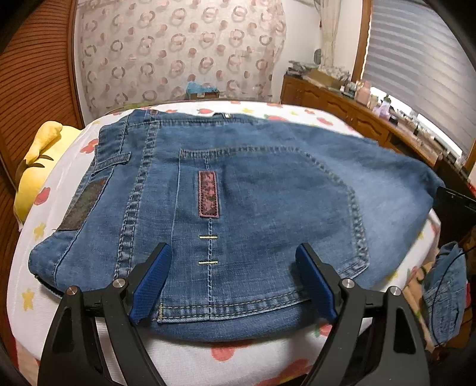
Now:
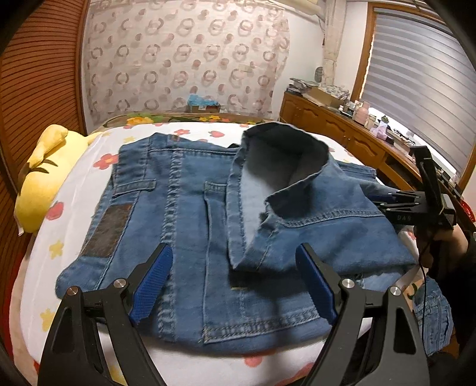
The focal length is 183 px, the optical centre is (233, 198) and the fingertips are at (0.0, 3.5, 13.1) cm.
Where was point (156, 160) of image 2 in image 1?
[133, 134]
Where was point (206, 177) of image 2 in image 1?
[182, 145]
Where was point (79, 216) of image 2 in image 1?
[61, 198]
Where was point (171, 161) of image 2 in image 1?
[147, 133]
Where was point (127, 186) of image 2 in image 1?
[105, 162]
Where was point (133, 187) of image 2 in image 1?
[109, 162]
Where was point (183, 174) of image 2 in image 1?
[157, 144]
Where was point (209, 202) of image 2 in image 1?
[181, 168]
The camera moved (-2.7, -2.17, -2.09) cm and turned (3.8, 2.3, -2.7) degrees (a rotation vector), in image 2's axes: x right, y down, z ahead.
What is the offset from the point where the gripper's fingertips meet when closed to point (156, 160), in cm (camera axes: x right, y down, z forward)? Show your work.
Same point in image 1: (133, 134)
Lens distortion: too large to triangulate
Depth by eye ≈ 19.7 cm
Right of the camera ≈ -8.9 cm
Down from the camera ≈ -4.4 cm
From the fingertips = (right, down, depth) − fingertips = (-8.9, -4.4, 19.7) − (0.0, 3.5, 13.1) = (-8.9, -7.9, 6.6) cm
Would the fingertips close on that exact spot? no
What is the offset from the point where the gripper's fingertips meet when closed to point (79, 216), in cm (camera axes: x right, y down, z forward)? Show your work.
Same point in image 1: (61, 198)
Lens distortion: too large to triangulate
Depth by eye ≈ 15.5 cm
Right of the camera ≈ -17.8 cm
Down from the camera ≈ 2.0 cm
From the fingertips = (right, down, depth) − fingertips = (-17.8, 2.0, 15.5) − (0.0, 3.5, 13.1) = (-17.8, -1.5, 2.4) cm
Would the fingertips close on that exact spot? no
